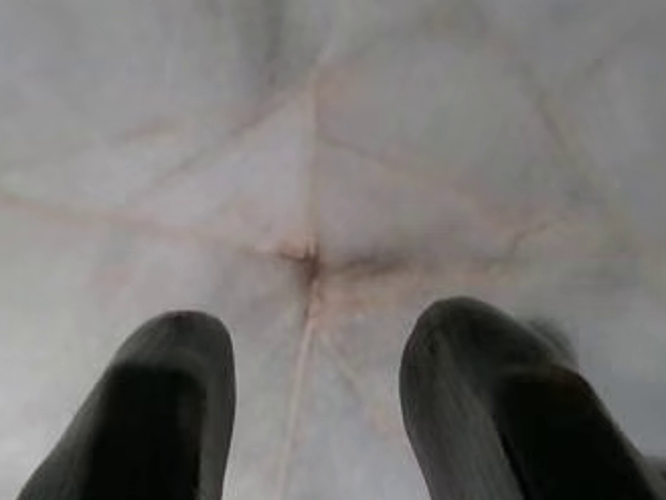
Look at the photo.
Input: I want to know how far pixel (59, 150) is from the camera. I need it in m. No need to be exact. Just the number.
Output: 0.70
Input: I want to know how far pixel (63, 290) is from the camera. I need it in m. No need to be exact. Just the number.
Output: 0.70
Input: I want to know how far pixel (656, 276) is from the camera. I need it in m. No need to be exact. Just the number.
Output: 0.66
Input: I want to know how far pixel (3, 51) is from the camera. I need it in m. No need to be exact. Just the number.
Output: 0.71
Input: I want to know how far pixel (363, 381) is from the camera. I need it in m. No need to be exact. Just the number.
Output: 0.68
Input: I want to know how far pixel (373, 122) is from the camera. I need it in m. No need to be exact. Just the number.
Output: 0.68
